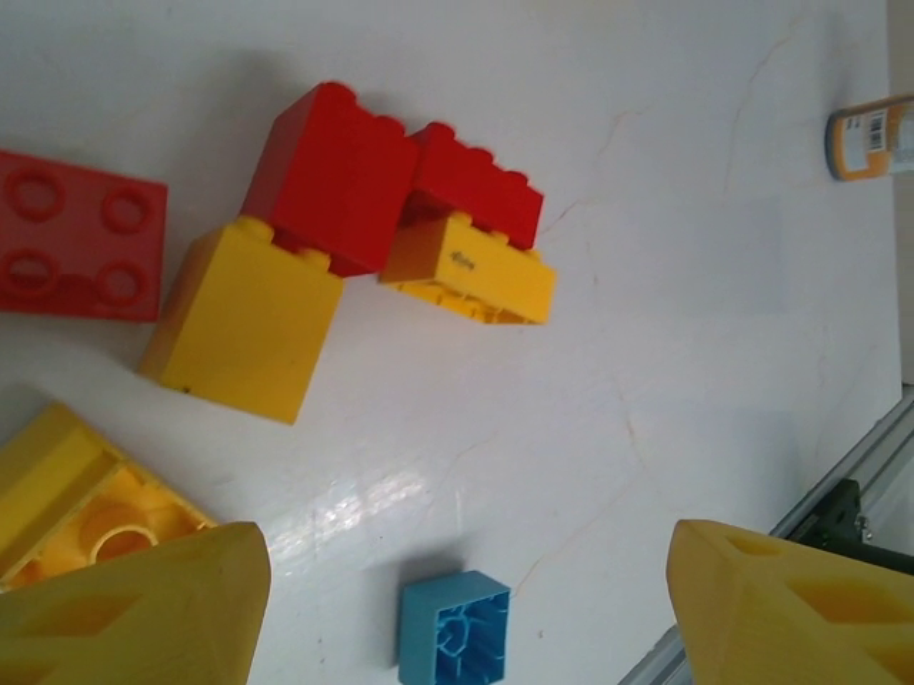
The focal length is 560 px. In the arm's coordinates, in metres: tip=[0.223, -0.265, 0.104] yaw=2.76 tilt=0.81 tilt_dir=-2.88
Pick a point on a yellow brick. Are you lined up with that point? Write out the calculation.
Yellow brick: at (80, 505)
Going straight down, the gripper lands at: (269, 465)
Error right in the image ≈ -0.048 m
Error up in the image ≈ 0.002 m
Image right, in the arm's axes = (cos(yaw), sin(yaw)) = (cos(2.76), sin(2.76)) = (-0.928, 0.372)
Image up, in the arm's axes = (-sin(yaw), cos(yaw)) = (-0.372, -0.928)
Move = error right · image right + error up · image up = -0.048 · (-0.928, 0.372) + 0.002 · (-0.372, -0.928) = (0.044, -0.020) m
Target = tip + move = (0.223, -0.265) + (0.044, -0.020) = (0.267, -0.285) m
Length of the move = √(0.044² + (-0.020)²) = 0.048 m
Lined up (within 0.02 m)? 0.048 ≥ 0.02, so no
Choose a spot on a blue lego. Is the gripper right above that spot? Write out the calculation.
Blue lego: at (452, 614)
Going straight down, the gripper lands at: (269, 465)
Error right in the image ≈ 0.056 m
Error up in the image ≈ -0.056 m
Image right, in the arm's axes = (cos(yaw), sin(yaw)) = (cos(2.76), sin(2.76)) = (-0.928, 0.372)
Image up, in the arm's axes = (-sin(yaw), cos(yaw)) = (-0.372, -0.928)
Move = error right · image right + error up · image up = 0.056 · (-0.928, 0.372) + (-0.056) · (-0.372, -0.928) = (-0.031, 0.073) m
Target = tip + move = (0.223, -0.265) + (-0.031, 0.073) = (0.192, -0.192) m
Length of the move = √((-0.031)² + 0.073²) = 0.079 m
Lined up (within 0.02 m)? 0.079 ≥ 0.02, so no
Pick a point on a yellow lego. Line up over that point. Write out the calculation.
Yellow lego: at (243, 328)
Going straight down, the gripper lands at: (269, 465)
Error right in the image ≈ -0.017 m
Error up in the image ≈ 0.038 m
Image right, in the arm's axes = (cos(yaw), sin(yaw)) = (cos(2.76), sin(2.76)) = (-0.928, 0.372)
Image up, in the arm's axes = (-sin(yaw), cos(yaw)) = (-0.372, -0.928)
Move = error right · image right + error up · image up = -0.017 · (-0.928, 0.372) + 0.038 · (-0.372, -0.928) = (0.002, -0.042) m
Target = tip + move = (0.223, -0.265) + (0.002, -0.042) = (0.225, -0.307) m
Length of the move = √(0.002² + (-0.042)²) = 0.042 m
Already lined up (within 0.02 m)? 0.042 ≥ 0.02, so no
